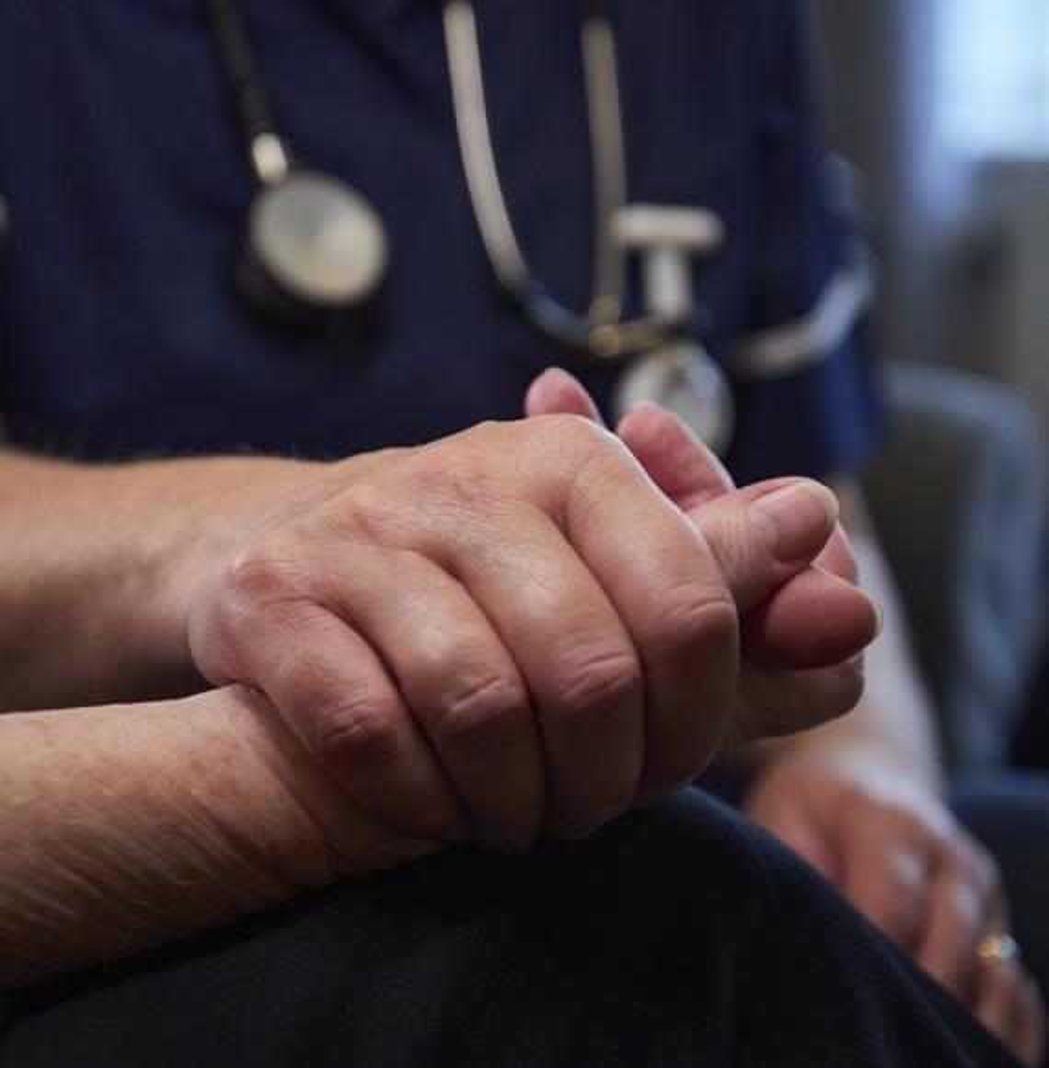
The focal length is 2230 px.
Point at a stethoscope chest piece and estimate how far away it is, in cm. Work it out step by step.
Pixel: (311, 245)
Endpoints: (238, 275), (380, 220)
Apparent span = √((380 − 238)² + (275 − 220)²) = 152 px
Physical span ≈ 4.5 cm
Distance from the camera = focal length × physical span ÷ apparent span = 2230 × 4.5 ÷ 152 = 66.0 cm
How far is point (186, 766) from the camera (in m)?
0.418
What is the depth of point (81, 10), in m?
0.663
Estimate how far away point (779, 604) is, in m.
0.425
